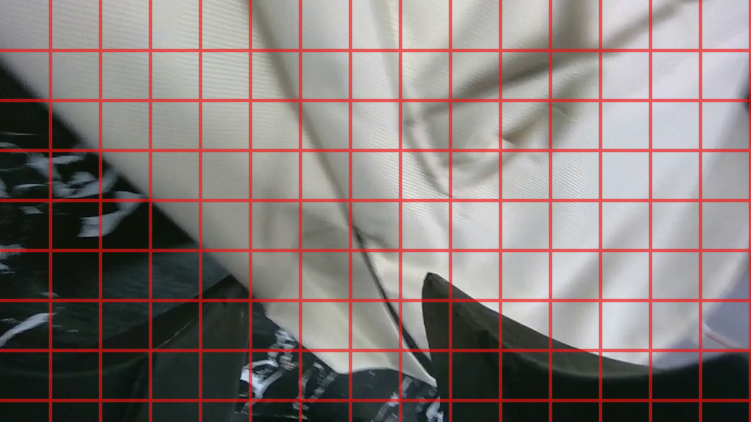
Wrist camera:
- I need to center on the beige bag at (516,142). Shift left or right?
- Right.
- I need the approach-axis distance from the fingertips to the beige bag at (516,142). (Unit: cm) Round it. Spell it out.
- Five centimetres.
